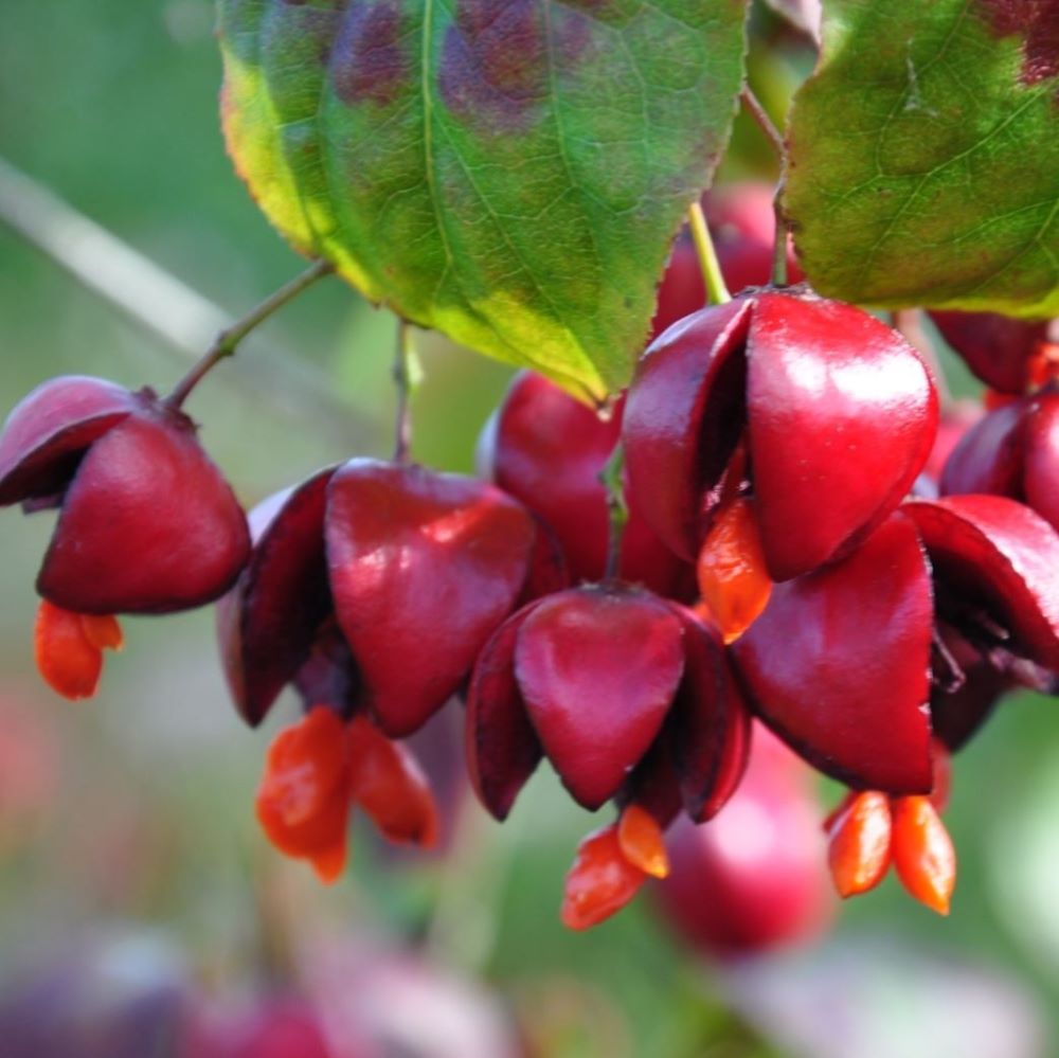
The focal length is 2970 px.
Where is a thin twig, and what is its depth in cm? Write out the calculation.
Position in the image: (246, 327)
Opposite edges: (165, 401), (328, 262)
Apparent size = √((328 − 165)² + (401 − 262)²) = 214 px
Real size ≈ 1.0 cm
Distance from the camera = focal length × real size ÷ apparent size = 2970 × 1.0 ÷ 214 = 13.9 cm
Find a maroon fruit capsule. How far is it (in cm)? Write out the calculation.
Position in the image: (375, 589)
Opposite edges: (226, 665), (527, 513)
Apparent size = √((527 − 226)² + (665 − 513)²) = 337 px
Real size ≈ 1.6 cm
Distance from the camera = focal length × real size ÷ apparent size = 2970 × 1.6 ÷ 337 = 14.1 cm
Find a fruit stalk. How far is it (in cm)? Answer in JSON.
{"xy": [402, 393], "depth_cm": 15.1}
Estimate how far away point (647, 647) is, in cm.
13.1
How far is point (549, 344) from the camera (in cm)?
13.4
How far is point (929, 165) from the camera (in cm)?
12.9
